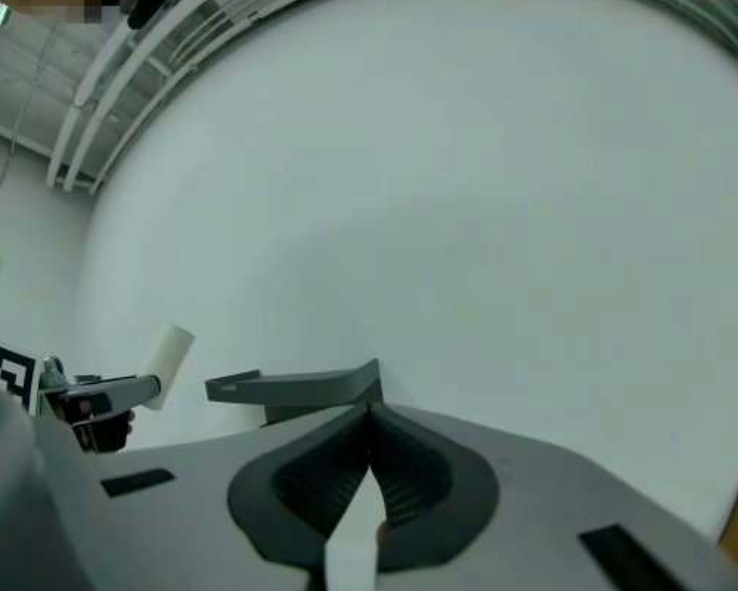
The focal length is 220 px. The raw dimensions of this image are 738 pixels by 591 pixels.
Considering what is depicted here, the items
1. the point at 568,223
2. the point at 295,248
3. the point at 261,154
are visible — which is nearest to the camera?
the point at 568,223

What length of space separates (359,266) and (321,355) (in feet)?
0.389

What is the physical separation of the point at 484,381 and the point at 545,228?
7.20 inches

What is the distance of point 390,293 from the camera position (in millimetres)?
251

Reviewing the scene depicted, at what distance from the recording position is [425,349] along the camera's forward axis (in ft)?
0.762

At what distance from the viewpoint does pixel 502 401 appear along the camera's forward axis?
0.201 metres

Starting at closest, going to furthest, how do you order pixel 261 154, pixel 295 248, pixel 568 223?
1. pixel 568 223
2. pixel 295 248
3. pixel 261 154

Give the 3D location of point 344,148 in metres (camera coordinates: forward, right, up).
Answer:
(0.299, -0.037, 0.223)

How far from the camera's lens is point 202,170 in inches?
16.79

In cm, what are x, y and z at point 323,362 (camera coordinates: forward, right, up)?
(26.5, -5.5, -8.3)

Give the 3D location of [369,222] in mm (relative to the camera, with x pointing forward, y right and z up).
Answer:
(269, 1, 91)

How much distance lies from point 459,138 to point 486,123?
0.050 meters

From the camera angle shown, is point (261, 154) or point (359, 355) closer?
point (359, 355)

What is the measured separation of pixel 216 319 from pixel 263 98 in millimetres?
532

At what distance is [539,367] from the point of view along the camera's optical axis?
0.638ft

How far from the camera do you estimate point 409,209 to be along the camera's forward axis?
0.257 meters

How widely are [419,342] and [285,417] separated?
0.191m

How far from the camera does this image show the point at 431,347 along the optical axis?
23.1cm

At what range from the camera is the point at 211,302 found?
342 millimetres

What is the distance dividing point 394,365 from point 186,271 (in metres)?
0.448

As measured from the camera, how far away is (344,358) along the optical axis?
25.8 centimetres

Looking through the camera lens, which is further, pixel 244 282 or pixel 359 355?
pixel 244 282

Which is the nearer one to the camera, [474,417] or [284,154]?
[474,417]
